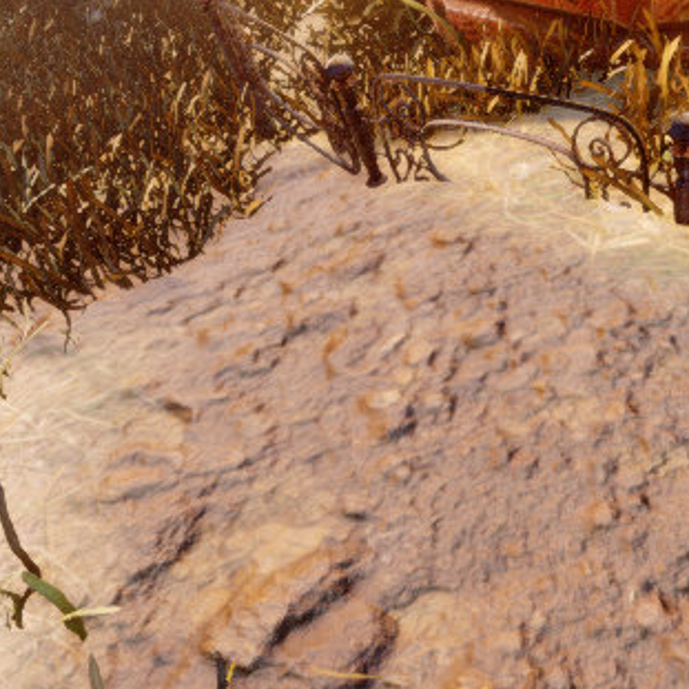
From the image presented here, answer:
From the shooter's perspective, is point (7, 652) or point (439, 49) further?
point (439, 49)

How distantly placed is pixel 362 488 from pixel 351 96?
268 centimetres

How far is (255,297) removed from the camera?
3.43 metres

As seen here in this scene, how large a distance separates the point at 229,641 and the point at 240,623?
55mm

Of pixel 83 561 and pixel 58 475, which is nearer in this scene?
pixel 83 561

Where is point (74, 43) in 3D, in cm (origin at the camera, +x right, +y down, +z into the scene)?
(-286, -318, 872)

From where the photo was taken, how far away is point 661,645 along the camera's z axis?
4.87 ft

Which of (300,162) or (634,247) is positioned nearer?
(634,247)

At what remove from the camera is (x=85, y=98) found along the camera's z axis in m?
6.68

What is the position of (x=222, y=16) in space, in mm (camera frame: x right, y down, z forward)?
(-798, -2222, 5458)

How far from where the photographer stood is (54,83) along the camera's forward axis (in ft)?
21.5

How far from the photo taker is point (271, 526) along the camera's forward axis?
2.14m

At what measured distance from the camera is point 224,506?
2265 millimetres

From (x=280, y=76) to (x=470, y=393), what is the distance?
19.7ft

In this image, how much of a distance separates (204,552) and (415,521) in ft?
2.10

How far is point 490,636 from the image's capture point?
5.36 feet

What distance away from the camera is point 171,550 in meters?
2.16

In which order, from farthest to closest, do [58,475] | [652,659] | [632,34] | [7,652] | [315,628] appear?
[632,34] > [58,475] > [7,652] > [315,628] > [652,659]

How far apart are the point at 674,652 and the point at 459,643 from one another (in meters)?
0.51

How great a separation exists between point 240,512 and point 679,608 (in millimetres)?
1311

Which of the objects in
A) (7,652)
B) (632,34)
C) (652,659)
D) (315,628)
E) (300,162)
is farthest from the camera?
(300,162)

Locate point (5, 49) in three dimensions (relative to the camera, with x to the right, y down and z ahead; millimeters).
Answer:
(-3386, -2915, 8287)

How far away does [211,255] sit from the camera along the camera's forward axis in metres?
4.08
